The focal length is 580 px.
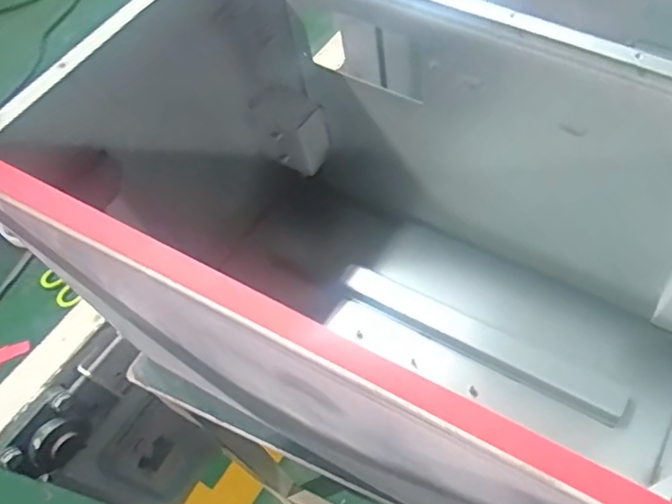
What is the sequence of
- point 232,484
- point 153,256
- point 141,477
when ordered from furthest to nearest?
point 232,484 → point 141,477 → point 153,256

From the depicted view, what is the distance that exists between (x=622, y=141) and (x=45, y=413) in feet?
2.068

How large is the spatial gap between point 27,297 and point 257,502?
2.480ft

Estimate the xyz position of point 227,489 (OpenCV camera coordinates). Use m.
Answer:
(-0.235, 0.532, 1.298)

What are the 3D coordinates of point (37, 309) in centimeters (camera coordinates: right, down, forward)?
(-33.7, 7.1, 72.1)

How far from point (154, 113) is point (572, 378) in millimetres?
516

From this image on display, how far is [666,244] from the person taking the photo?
0.498 meters

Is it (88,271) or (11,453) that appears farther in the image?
(11,453)

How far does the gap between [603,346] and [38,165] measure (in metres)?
0.563

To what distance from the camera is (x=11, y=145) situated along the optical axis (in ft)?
1.474

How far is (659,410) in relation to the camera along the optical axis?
56.2 cm

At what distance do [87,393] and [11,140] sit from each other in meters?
0.351

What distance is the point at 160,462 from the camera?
2.847 feet

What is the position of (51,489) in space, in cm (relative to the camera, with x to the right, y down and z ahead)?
(-60.9, 52.5, 132.5)

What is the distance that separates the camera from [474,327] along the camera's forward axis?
66.5cm

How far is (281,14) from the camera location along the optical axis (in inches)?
22.96

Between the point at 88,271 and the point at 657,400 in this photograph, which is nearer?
the point at 88,271

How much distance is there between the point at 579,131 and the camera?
468 millimetres

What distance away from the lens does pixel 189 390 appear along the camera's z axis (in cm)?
64.8

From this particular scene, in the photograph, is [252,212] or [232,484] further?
[232,484]

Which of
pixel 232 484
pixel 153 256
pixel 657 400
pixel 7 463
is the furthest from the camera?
pixel 232 484

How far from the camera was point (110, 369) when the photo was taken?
713mm

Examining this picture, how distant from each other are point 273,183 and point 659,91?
43.1cm
